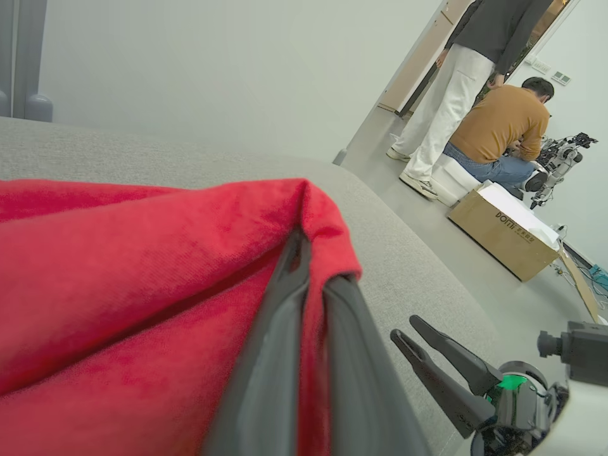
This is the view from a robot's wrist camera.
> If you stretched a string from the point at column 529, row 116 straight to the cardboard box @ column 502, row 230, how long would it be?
84 centimetres
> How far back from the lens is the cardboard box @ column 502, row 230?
181 centimetres
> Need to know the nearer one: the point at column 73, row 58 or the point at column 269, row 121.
the point at column 73, row 58
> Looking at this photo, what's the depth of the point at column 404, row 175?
216 centimetres
